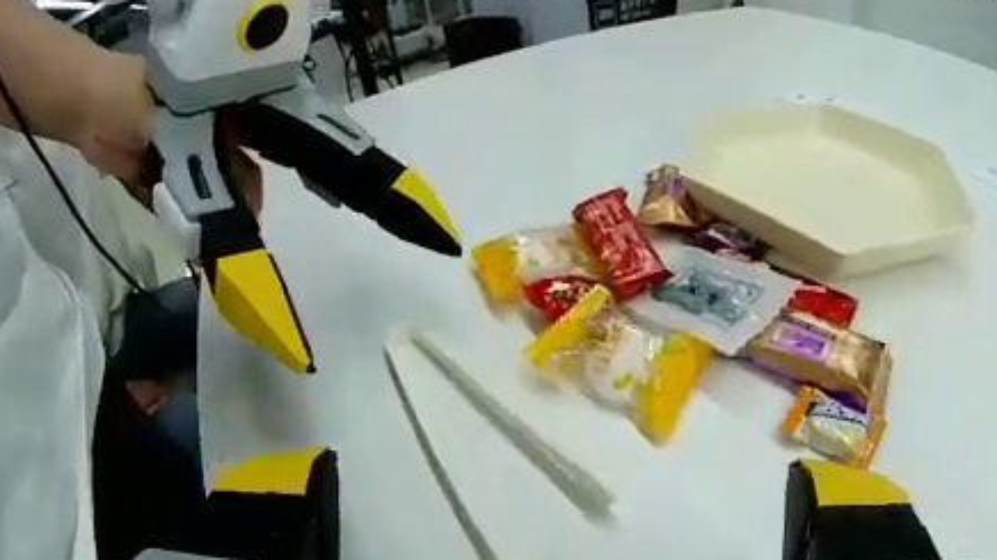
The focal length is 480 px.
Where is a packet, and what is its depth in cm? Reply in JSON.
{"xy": [634, 369], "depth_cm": 18.9}
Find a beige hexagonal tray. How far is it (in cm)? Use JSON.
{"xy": [849, 193], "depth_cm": 29.9}
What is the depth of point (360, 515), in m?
0.163
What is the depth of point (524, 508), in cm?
16.2
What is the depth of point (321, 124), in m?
0.211
